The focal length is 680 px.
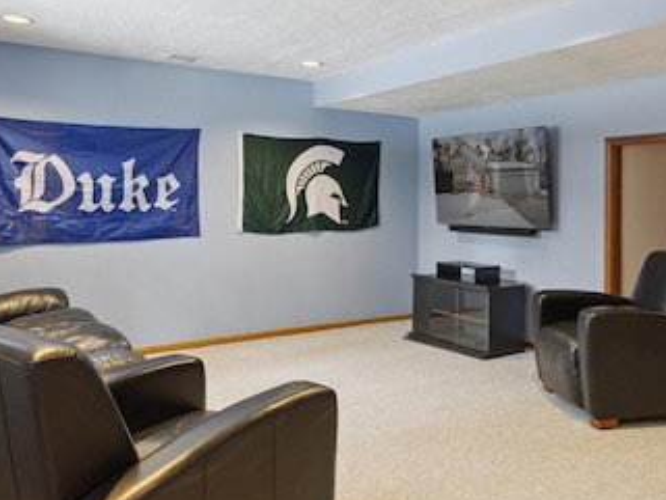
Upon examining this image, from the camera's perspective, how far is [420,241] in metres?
7.13

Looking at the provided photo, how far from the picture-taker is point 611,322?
3590 millimetres

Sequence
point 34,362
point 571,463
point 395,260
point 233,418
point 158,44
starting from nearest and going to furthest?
point 34,362, point 233,418, point 571,463, point 158,44, point 395,260

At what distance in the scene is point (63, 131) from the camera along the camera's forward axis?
211 inches

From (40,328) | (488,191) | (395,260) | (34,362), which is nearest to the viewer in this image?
(34,362)

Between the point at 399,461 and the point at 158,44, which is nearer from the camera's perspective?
the point at 399,461

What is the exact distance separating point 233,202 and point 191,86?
1.03 metres

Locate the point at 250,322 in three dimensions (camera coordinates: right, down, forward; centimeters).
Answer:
(-72, 65, 623)

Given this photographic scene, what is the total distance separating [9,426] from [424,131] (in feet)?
19.1

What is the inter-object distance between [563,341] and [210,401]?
2.19 m

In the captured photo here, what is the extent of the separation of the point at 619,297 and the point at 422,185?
2.93 metres

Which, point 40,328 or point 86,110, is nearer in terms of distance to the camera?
point 40,328

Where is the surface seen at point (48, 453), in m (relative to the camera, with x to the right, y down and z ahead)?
(-0.62, 0.45, 1.61)

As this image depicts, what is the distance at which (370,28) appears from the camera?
437 centimetres

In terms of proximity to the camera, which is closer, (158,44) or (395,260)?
(158,44)

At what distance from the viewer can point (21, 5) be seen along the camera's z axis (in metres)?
4.10

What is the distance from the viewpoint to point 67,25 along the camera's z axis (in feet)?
14.9

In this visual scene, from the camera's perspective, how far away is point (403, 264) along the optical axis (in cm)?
708

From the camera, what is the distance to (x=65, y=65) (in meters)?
5.35

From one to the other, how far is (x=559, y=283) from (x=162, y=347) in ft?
10.8

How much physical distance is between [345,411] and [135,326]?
2329 mm

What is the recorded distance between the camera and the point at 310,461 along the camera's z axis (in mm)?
2069

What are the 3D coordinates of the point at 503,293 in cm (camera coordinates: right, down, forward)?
(140, 36, 546)
